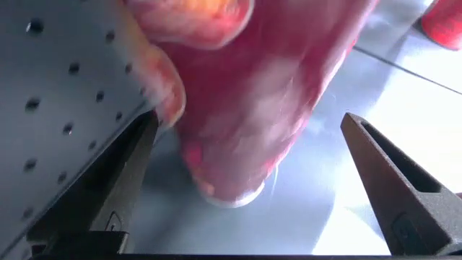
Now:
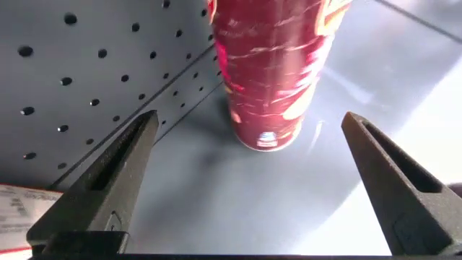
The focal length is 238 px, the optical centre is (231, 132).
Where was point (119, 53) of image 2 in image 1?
[17, 134]
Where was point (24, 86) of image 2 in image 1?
out of view
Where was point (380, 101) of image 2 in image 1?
[331, 126]
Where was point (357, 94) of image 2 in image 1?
[309, 122]
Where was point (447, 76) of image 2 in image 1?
[382, 93]
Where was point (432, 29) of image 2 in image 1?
[361, 50]
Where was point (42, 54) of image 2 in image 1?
out of view
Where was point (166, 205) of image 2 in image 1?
out of view
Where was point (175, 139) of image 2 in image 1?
hidden
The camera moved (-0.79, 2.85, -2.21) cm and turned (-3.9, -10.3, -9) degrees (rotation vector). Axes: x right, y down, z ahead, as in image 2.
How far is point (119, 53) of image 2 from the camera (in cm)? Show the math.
In image 1: (17, 134)
Lens distortion: small
Without the rotation = (17, 134) rotated by (3.9, 10.3, 9) degrees = (86, 92)
Disparity in y = 92 − 53 = 39 px
Pixels from centre = 92 − 132 = -40 px
Depth = (focal length × move down − pixels from centre × move ahead) ÷ disparity = (238 × 2.85 − (-40) × (-2.21)) ÷ 39 = (678.3 − 88.4) ÷ 39 = 589.9 ÷ 39 = 15.1 cm
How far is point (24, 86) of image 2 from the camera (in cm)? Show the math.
In image 1: out of view, so can't triangulate
Estimated depth ≈ 12.2 cm
